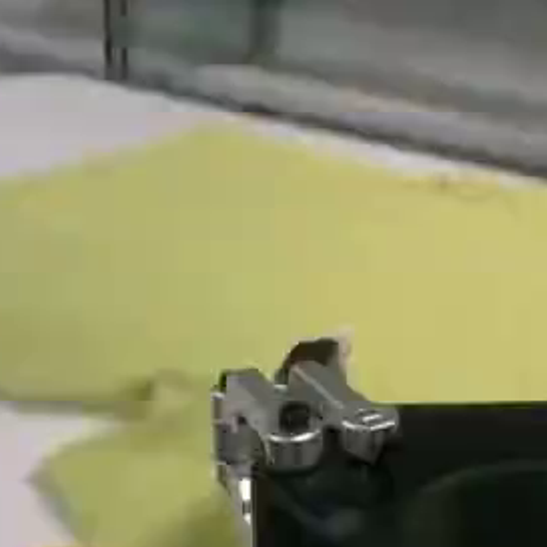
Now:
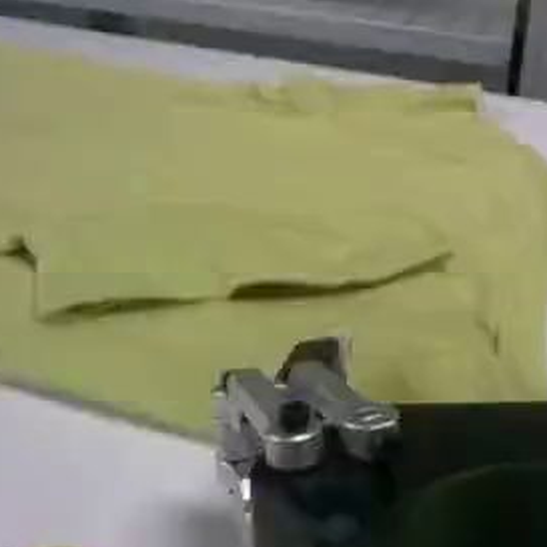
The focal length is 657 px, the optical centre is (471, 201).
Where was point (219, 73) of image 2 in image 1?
[406, 168]
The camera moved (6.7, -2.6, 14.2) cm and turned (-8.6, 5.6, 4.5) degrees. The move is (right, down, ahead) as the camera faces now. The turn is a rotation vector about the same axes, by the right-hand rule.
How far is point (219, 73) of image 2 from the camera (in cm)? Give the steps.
Match in image 1: (406, 168)
Lens distortion: small
Without the rotation = (406, 168) rotated by (8.6, -5.6, -4.5) degrees = (332, 74)
Parallax in x = 332 - 219 = 113 px
Pixels from centre = 332 - 471 = -139 px
Depth = (focal length * move right - pixels from centre * move ahead) / parallax = (657 * 6.7 - (-139) * 14.2) / 113 = (4401.9 - (-1973.8)) / 113 = 6375.7 / 113 = 56.4 cm
